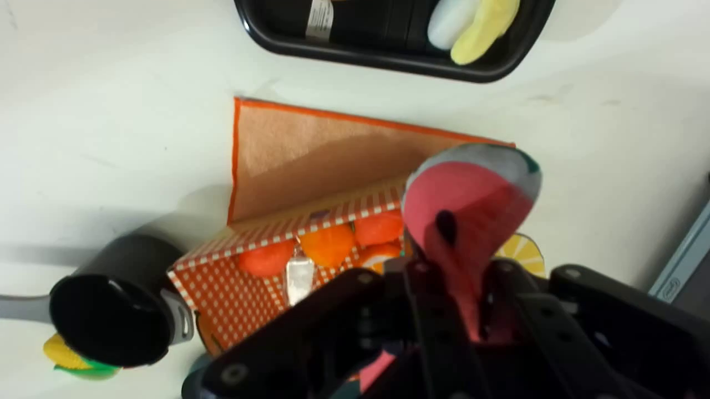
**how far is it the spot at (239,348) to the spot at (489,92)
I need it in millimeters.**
Approx. 353 millimeters

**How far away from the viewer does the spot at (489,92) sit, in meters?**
Approx. 0.381 meters

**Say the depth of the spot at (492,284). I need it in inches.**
Approx. 4.7 inches

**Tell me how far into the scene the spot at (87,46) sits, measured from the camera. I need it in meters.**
Approx. 0.348 meters

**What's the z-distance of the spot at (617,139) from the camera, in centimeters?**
Approx. 40.9 centimeters

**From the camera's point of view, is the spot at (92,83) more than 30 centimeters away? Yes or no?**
Yes

